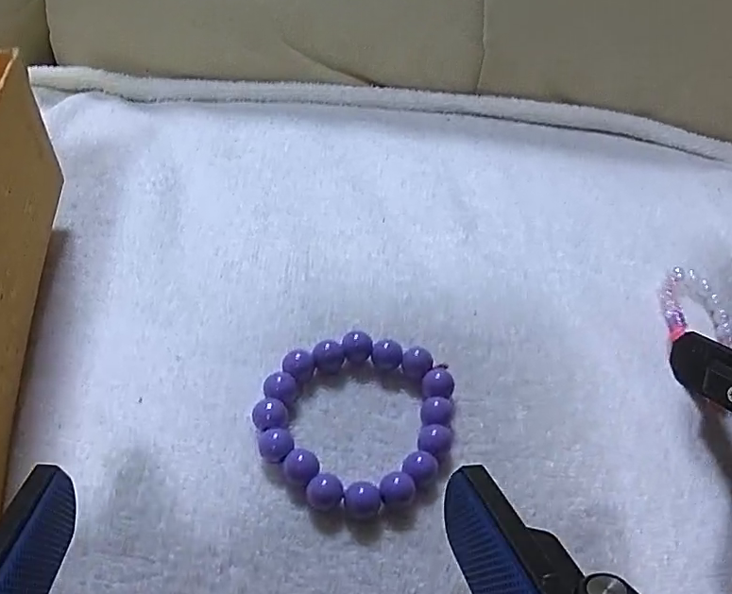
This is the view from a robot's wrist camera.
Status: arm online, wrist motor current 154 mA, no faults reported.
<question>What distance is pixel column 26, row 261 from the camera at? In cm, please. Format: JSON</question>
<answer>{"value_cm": 15.7}</answer>
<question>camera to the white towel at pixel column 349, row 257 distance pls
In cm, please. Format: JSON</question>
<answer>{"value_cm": 20.6}</answer>
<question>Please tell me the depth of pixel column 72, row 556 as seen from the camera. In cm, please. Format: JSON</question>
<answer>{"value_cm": 12.3}</answer>
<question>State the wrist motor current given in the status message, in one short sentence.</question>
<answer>The wrist motor current is 154 mA.</answer>
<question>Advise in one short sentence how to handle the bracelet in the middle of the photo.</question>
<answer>Grip it gently and avoid stretching it, so that the string doesn't snap.</answer>
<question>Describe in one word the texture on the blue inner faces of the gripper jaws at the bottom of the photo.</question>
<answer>Ribbed</answer>
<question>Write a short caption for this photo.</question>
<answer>Purple bead bracelet on white fabric</answer>
